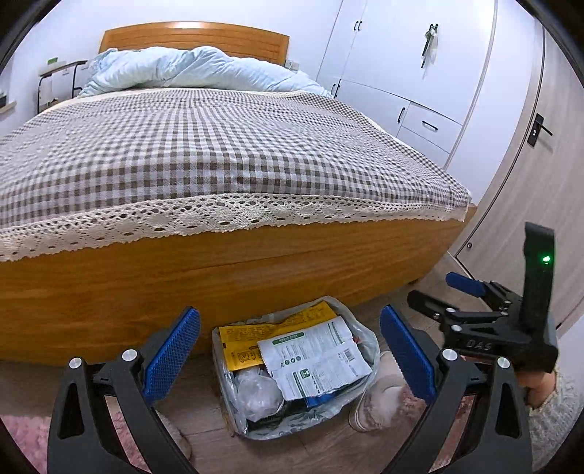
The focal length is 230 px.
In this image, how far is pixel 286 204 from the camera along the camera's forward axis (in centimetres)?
23.3

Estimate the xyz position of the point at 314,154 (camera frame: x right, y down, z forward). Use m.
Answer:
(0.031, -0.109, 0.253)

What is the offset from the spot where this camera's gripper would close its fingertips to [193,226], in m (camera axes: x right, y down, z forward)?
(-0.087, -0.051, 0.061)

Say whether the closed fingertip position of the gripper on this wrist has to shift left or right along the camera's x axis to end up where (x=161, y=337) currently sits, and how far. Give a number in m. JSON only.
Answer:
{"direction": "left", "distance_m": 0.055}

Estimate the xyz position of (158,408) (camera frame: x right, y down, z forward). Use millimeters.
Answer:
(-285, 358, 331)

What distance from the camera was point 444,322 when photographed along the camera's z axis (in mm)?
130

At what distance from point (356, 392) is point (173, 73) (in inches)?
53.86

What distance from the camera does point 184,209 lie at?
0.605 feet

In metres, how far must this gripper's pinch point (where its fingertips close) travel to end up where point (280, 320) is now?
0.284

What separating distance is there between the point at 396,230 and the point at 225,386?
388 millimetres

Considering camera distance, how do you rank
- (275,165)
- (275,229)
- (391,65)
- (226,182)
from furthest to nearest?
(391,65) → (275,229) → (275,165) → (226,182)

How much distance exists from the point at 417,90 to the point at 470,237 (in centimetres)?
100.2

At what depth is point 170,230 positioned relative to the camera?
184 millimetres

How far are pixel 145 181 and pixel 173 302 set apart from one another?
162 millimetres

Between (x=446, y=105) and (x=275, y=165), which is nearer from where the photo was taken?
(x=275, y=165)

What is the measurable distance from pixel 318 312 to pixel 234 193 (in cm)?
30.6

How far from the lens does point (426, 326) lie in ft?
2.259

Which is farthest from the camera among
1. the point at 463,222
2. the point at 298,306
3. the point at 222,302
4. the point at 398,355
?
the point at 463,222

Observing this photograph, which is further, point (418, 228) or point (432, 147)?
point (432, 147)

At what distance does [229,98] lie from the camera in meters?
0.558

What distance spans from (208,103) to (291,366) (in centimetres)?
58.2

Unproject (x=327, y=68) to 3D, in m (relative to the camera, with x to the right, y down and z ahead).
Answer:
(0.400, -1.816, 1.761)

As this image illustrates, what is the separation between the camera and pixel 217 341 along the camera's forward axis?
0.333m

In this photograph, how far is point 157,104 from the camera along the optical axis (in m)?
0.383

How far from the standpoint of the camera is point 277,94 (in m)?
0.867

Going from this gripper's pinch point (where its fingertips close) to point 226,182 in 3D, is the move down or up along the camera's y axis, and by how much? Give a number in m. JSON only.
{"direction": "up", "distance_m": 0.092}
